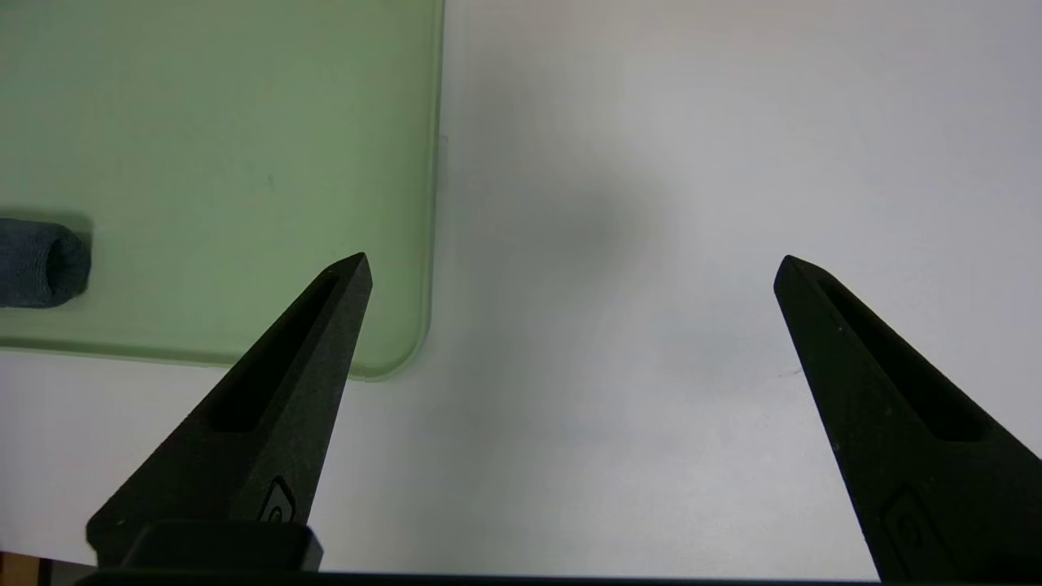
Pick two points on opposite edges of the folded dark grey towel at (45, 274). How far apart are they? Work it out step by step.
Actual span ≈ 5.2 cm
Opposite edges: (45, 222), (45, 308)
Span in pixels = 308 − 222 = 86 px
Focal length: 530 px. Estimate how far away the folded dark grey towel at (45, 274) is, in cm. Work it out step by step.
Distance = focal length × actual span / span in pixels = 530 × 5.2 / 86 = 32.0 cm
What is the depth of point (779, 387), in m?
0.269
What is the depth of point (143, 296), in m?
0.338
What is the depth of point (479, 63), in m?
0.301
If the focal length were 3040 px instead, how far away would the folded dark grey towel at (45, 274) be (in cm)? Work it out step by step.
Distance = focal length × actual span / span in pixels = 3040 × 5.2 / 86 = 183.8 cm
